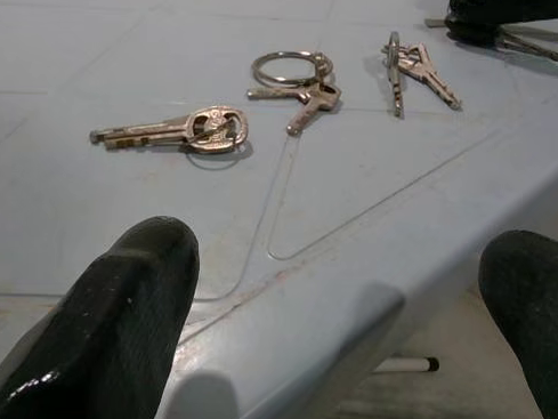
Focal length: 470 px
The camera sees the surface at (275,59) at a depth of 25.3 cm.
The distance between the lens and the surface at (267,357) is 12.3 cm.
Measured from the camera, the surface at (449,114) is 22.0 cm away.
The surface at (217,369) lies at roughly 12.0 cm from the camera.
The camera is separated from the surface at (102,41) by 26.6 cm.
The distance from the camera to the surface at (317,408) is 13.8 cm.
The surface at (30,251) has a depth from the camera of 14.8 cm.
